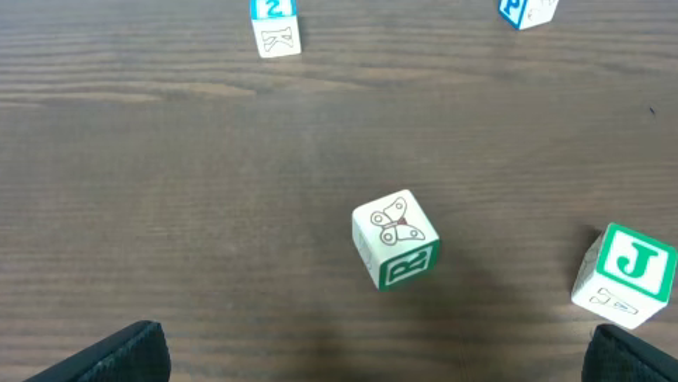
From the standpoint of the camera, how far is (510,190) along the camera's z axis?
0.246 metres

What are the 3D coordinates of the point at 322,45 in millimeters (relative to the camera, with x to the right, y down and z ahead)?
(-12, -105, 330)

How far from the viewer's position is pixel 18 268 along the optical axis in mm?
235

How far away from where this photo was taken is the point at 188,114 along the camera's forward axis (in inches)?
11.59

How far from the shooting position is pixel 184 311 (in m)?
0.217

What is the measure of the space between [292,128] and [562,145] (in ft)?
0.535

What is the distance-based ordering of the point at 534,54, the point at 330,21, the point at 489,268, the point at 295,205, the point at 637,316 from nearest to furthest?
the point at 637,316, the point at 489,268, the point at 295,205, the point at 534,54, the point at 330,21

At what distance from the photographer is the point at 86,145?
0.283 m

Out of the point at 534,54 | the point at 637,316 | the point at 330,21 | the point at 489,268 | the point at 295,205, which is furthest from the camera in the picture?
the point at 330,21

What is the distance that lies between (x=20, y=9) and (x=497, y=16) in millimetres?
376

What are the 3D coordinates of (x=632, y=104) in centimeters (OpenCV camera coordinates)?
(19.0, -5.6, 27.9)

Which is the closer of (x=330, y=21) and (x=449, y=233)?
(x=449, y=233)

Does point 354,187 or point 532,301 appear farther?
point 354,187

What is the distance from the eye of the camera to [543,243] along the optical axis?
225 mm

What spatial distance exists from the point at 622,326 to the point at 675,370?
0.154 metres

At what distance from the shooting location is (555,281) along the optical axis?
21.3 centimetres

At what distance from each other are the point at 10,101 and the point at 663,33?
18.16 inches

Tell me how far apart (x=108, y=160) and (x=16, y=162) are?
0.055 m

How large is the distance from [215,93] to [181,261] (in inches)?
4.85

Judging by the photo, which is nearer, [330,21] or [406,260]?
[406,260]

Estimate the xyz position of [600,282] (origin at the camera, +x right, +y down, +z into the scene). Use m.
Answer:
(0.110, 0.039, 0.184)

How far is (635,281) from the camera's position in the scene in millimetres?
179

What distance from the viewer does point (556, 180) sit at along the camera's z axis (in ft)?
0.813
